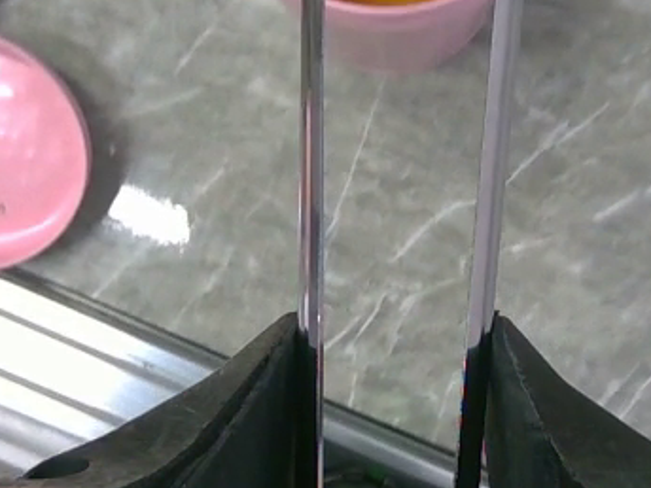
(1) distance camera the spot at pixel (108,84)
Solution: around 14.7 inches
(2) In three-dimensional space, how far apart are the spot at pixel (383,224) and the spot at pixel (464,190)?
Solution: around 1.7 inches
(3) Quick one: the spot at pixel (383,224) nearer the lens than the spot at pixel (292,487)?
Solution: no
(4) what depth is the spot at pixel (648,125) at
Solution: around 13.8 inches
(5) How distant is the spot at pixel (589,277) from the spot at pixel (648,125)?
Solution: around 3.2 inches
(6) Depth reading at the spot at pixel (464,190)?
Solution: around 14.3 inches
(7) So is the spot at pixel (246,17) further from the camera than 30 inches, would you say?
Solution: no
